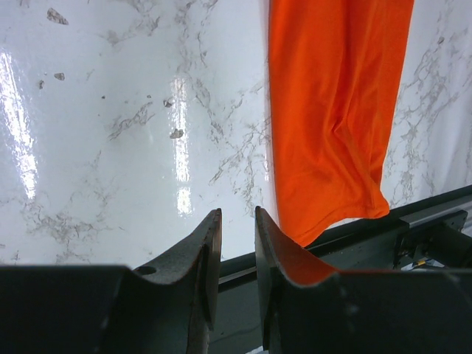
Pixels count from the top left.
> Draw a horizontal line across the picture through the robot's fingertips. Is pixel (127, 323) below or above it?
Below.
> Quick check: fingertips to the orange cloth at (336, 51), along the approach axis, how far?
178 millimetres.
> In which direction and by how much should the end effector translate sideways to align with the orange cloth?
Right by 91 millimetres.
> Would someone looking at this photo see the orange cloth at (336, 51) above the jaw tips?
Yes.
